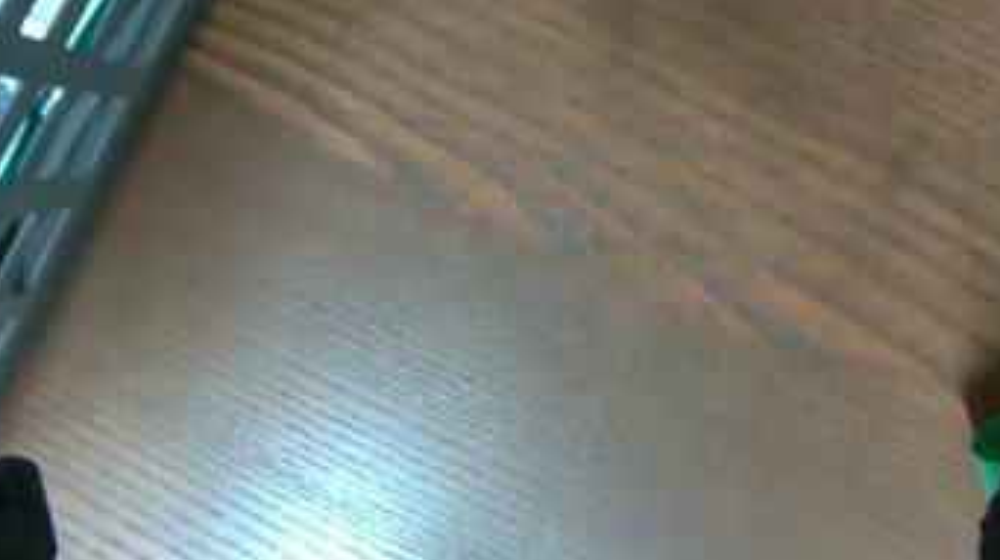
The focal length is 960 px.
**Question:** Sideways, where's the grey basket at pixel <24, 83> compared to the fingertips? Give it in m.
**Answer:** 0.119m to the left.

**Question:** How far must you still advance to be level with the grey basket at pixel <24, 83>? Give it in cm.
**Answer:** 14.3cm or so.

